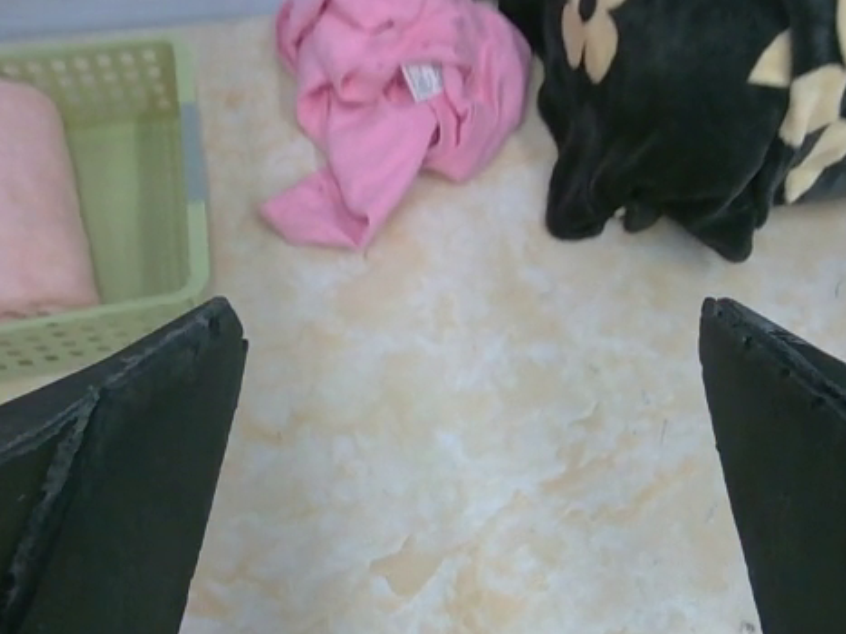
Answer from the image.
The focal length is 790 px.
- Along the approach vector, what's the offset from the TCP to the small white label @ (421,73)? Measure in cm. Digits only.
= 36.7
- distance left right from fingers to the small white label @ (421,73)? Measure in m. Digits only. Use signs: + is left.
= +0.036
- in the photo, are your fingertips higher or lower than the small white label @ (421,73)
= lower
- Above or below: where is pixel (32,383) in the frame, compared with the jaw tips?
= below
